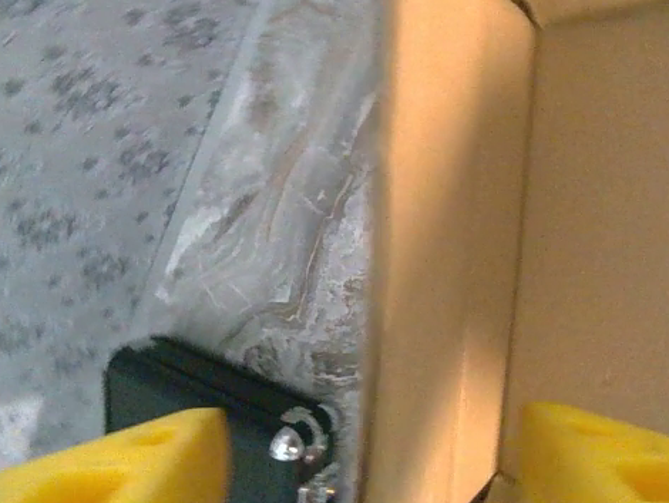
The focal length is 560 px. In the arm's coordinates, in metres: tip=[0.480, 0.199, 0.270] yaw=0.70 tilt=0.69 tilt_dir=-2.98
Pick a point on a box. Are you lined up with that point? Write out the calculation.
Box: pixel (598, 211)
Spot straight below the gripper: (629, 248)
Offset right in the picture ≈ -0.015 m
Offset up in the picture ≈ 0.018 m
Picture right, in the arm's axes = (cos(yaw), sin(yaw)) = (cos(0.70), sin(0.70)) = (0.765, 0.644)
Picture up, in the arm's axes = (-sin(yaw), cos(yaw)) = (-0.644, 0.765)
Move = offset right × picture right + offset up × picture up = -0.015 × (0.765, 0.644) + 0.018 × (-0.644, 0.765) = (-0.023, 0.004) m
New position = tip + move = (0.480, 0.199) + (-0.023, 0.004) = (0.457, 0.203) m
Length of the move = √((-0.023)² + 0.004²) = 0.023 m
Lined up (within 0.02 m)? 0.023 ≥ 0.02, so no
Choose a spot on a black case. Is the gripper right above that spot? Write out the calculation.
Black case: pixel (279, 499)
Spot straight below the gripper: (629, 248)
Offset right in the picture ≈ -0.199 m
Offset up in the picture ≈ -0.176 m
Picture right, in the arm's axes = (cos(yaw), sin(yaw)) = (cos(0.70), sin(0.70)) = (0.765, 0.644)
Picture up, in the arm's axes = (-sin(yaw), cos(yaw)) = (-0.644, 0.765)
Move = offset right × picture right + offset up × picture up = -0.199 × (0.765, 0.644) + (-0.176) × (-0.644, 0.765) = (-0.039, -0.263) m
New position = tip + move = (0.480, 0.199) + (-0.039, -0.263) = (0.441, -0.064) m
Length of the move = √((-0.039)² + (-0.263)²) = 0.266 m
Lined up (within 0.02 m)? 0.266 ≥ 0.02, so no
